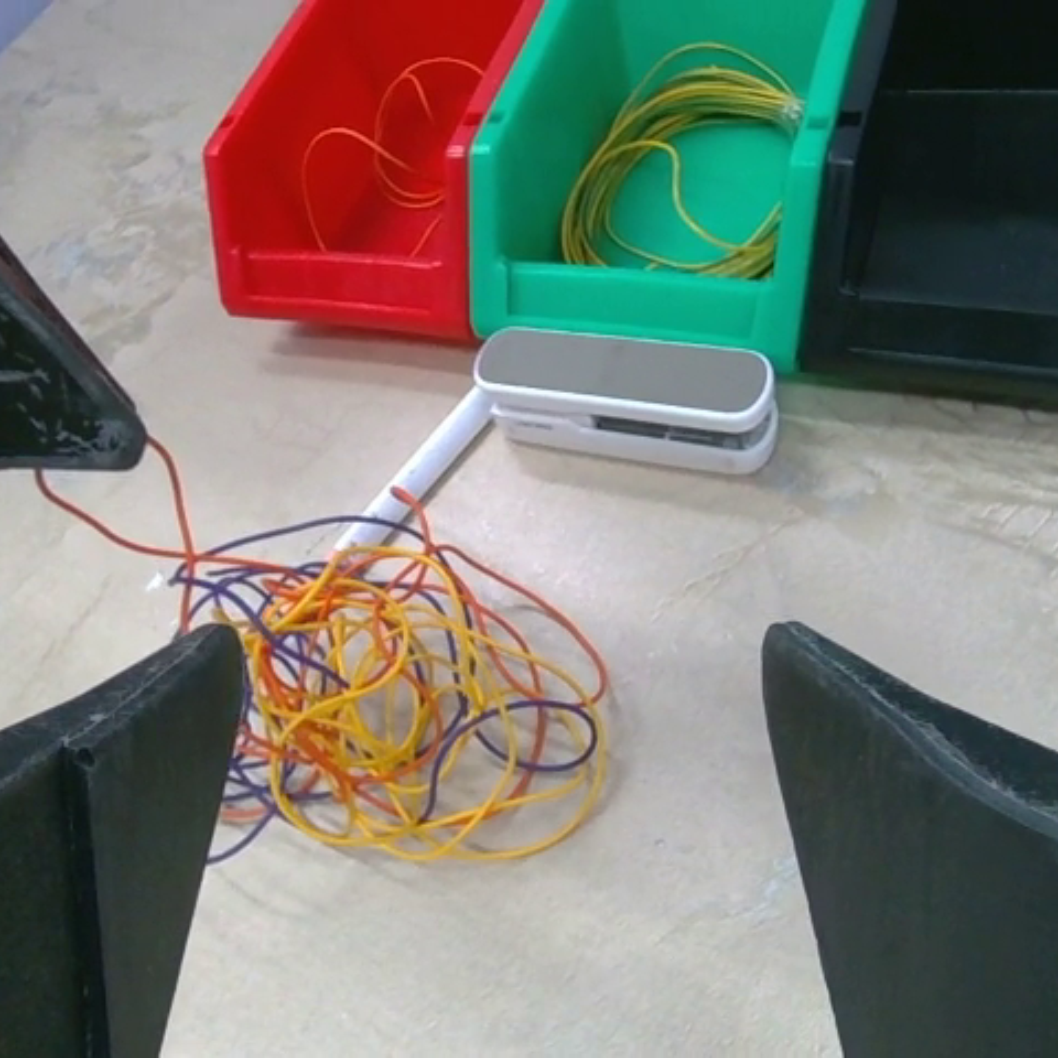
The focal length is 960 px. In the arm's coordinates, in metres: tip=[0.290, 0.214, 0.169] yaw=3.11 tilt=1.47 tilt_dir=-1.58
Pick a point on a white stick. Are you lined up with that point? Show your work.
White stick: pixel (455, 430)
Spot straight below the gripper: (656, 882)
Error right in the picture ≈ -0.059 m
Error up in the picture ≈ 0.167 m
Picture right, in the arm's axes = (cos(yaw), sin(yaw)) = (cos(3.11), sin(3.11)) = (-1.000, 0.032)
Picture up, in the arm's axes = (-sin(yaw), cos(yaw)) = (-0.032, -1.000)
Move = error right * picture right + error up * picture up = -0.059 * (-1.000, 0.032) + 0.167 * (-0.032, -1.000) = (0.054, -0.169) m
Goal = tip + move = (0.290, 0.214) + (0.054, -0.169) = (0.344, 0.045) m
Length of the move = sqrt(0.054^2 + (-0.169)^2) = 0.177 m
Lined up (within 0.02 m)? 0.177 >= 0.02, so no
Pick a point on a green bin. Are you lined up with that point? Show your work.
Green bin: pixel (598, 42)
Spot straight below the gripper: (656, 882)
Error right in the picture ≈ 0.015 m, ignoring height (the point only appears left of the landing spot because of the viewpoint)
Error up in the picture ≈ 0.321 m
Picture right, in the arm's axes = (cos(yaw), sin(yaw)) = (cos(3.11), sin(3.11)) = (-1.000, 0.032)
Picture up, in the arm's axes = (-sin(yaw), cos(yaw)) = (-0.032, -1.000)
Move = error right * picture right + error up * picture up = 0.015 * (-1.000, 0.032) + 0.321 * (-0.032, -1.000) = (-0.025, -0.321) m
Goal = tip + move = (0.290, 0.214) + (-0.025, -0.321) = (0.265, -0.107) m
Length of the move = sqrt((-0.025)^2 + (-0.321)^2) = 0.322 m
Lined up (within 0.02 m)? 0.322 >= 0.02, so no
